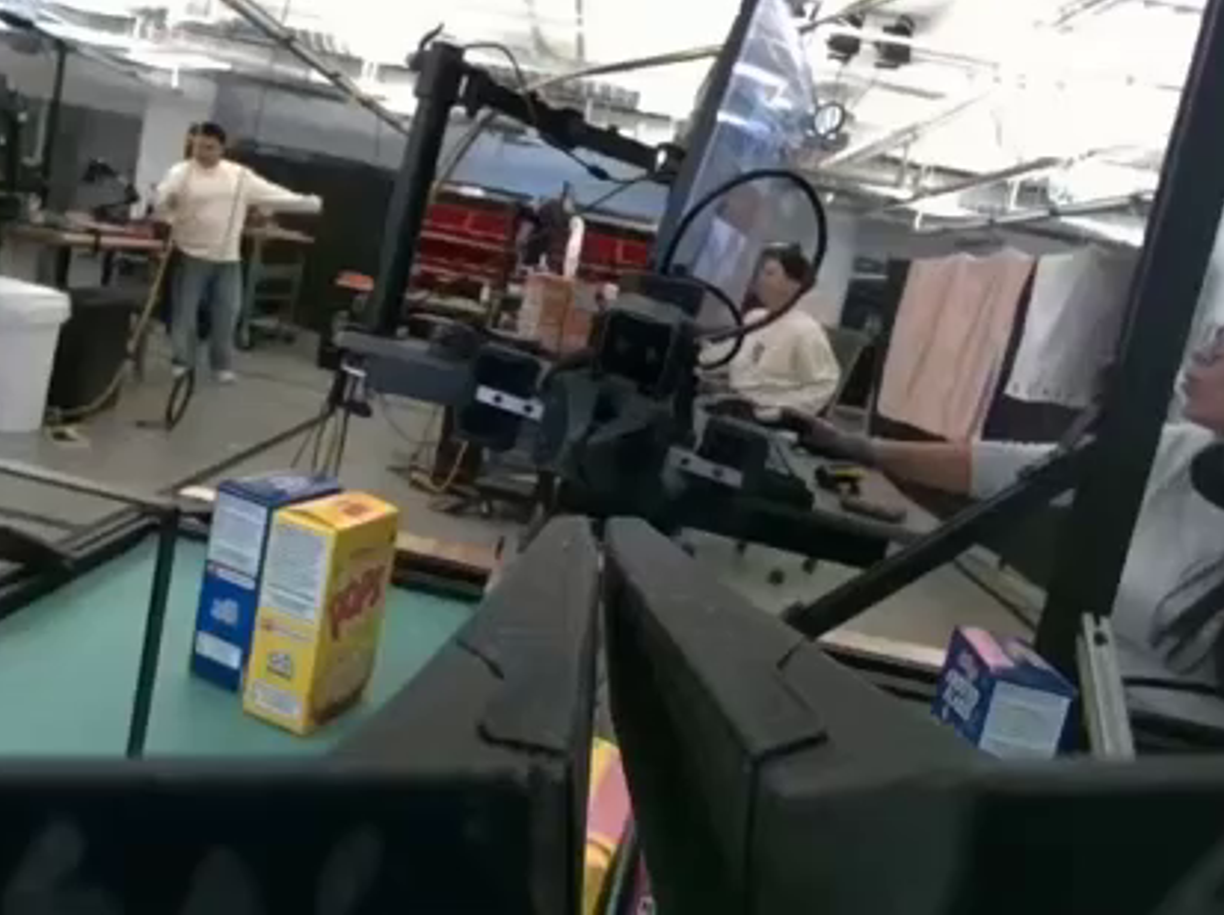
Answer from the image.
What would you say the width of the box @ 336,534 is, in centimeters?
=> roughly 7.1 centimeters
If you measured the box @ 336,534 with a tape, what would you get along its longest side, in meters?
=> It comes to about 0.133 meters.
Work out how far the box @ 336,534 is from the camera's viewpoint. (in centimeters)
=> About 52.1 centimeters from the camera.
